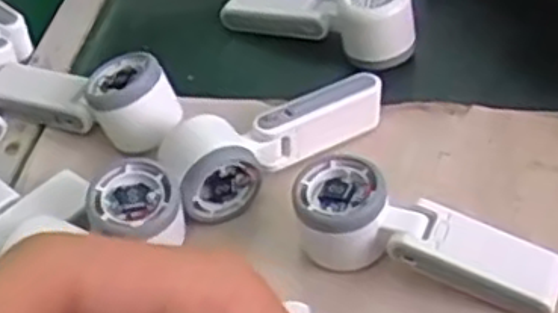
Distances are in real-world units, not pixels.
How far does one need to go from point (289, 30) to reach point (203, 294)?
55.1 centimetres

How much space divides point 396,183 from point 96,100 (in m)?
0.220

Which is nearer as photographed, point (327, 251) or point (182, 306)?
point (182, 306)

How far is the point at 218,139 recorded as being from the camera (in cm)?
58.0

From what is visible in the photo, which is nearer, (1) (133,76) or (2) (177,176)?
(2) (177,176)

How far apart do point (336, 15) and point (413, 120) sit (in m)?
0.109

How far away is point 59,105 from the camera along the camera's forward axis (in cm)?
65.8

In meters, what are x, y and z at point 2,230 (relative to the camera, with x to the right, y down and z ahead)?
(-0.180, 0.048, 0.567)

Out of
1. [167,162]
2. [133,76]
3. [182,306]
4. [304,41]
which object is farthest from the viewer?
[304,41]

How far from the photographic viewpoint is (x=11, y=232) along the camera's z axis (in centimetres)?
56.7

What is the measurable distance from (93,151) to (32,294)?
1.662 ft

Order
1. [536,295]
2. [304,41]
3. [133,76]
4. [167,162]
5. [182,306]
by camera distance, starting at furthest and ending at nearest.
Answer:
[304,41] → [133,76] → [167,162] → [536,295] → [182,306]

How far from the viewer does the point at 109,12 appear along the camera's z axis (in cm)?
78.9

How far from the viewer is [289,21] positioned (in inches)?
28.02

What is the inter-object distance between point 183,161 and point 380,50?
0.201 m

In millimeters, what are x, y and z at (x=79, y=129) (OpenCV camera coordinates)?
(-152, -21, 660)

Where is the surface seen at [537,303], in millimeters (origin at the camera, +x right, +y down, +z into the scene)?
(152, 86, 508)

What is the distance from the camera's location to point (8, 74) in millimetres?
692

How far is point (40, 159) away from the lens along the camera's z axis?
2.179 ft

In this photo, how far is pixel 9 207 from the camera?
0.583 m

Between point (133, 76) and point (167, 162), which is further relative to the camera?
point (133, 76)

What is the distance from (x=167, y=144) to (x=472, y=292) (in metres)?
0.218

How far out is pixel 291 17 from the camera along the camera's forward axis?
2.330ft
